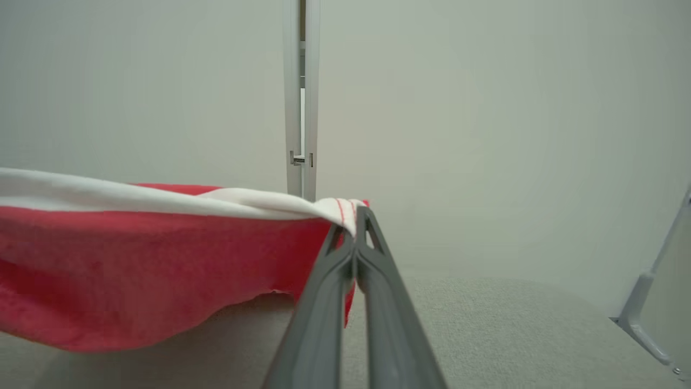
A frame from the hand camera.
[INFO] depth to the point at x=548, y=189: 65.2cm
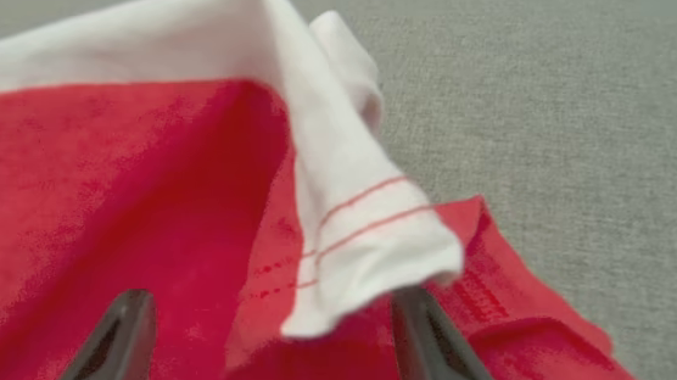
[INFO] depth to the point at x=566, y=270: 16.4cm
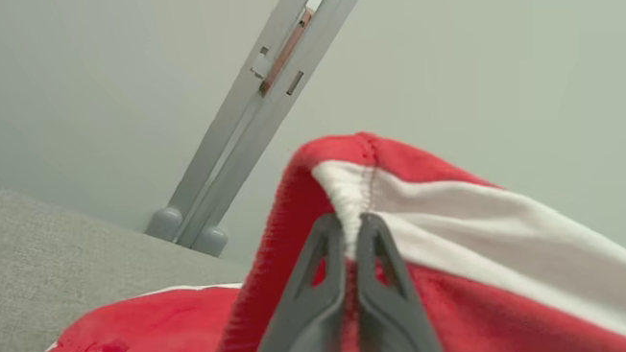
[INFO] depth to the point at x=112, y=43: 57.1cm
